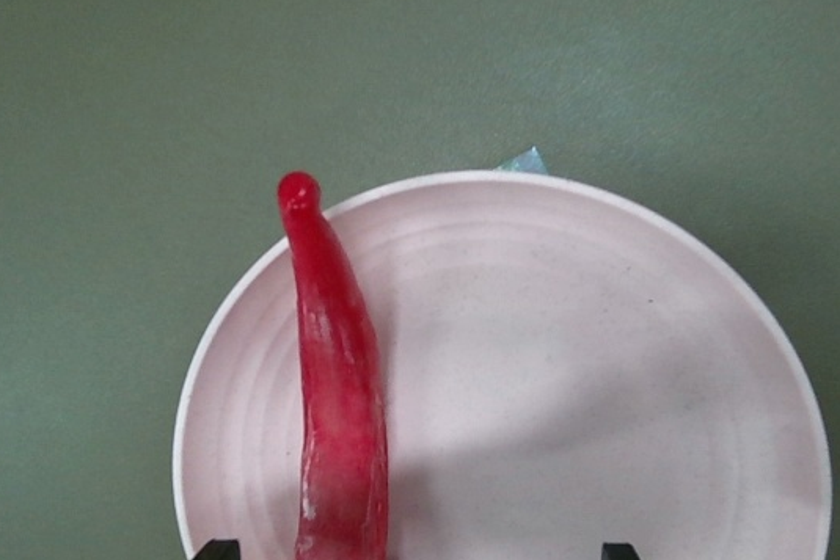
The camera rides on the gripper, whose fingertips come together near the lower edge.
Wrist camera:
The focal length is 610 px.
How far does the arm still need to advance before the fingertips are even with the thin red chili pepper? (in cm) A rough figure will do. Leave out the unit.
2
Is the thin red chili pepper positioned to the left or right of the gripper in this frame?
left
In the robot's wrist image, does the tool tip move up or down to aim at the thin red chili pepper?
up
